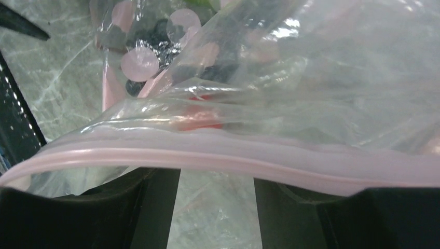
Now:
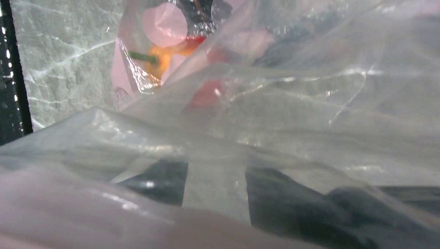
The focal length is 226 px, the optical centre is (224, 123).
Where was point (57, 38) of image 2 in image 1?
[40, 70]
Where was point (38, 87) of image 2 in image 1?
[41, 112]
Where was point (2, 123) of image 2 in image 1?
[29, 148]
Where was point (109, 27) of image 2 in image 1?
[69, 46]
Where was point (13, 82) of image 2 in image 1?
[25, 115]
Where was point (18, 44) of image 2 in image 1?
[18, 86]
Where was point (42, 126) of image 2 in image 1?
[53, 141]
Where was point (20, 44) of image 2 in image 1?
[20, 85]
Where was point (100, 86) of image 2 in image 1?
[79, 95]
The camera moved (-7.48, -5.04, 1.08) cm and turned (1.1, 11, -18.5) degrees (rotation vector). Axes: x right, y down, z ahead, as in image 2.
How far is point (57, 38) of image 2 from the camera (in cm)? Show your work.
In image 1: (40, 70)
Lens distortion: small
Without the rotation = (40, 70) rotated by (-1.1, -11, 18.5) degrees = (-10, -9)
Disparity in x = -10 − 57 = -67 px
Pixels from centre = -10 − 224 = -234 px
Depth = (focal length × move right − pixels from centre × move ahead) / disparity = (226 × (-7.48) − (-234) × 1.08) / (-67) = (-1690.48 − (-252.72)) / (-67) = -1437.76 / (-67) = 21.5 cm
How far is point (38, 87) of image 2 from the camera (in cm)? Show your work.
In image 1: (41, 112)
Lens distortion: small
Without the rotation = (41, 112) rotated by (-1.1, -11, 18.5) degrees = (-27, 38)
Disparity in x = -27 − 38 = -65 px
Pixels from centre = -27 − 224 = -251 px
Depth = (focal length × move right − pixels from centre × move ahead) / disparity = (226 × (-7.48) − (-251) × 1.08) / (-65) = (-1690.48 − (-271.08)) / (-65) = -1419.4 / (-65) = 21.8 cm
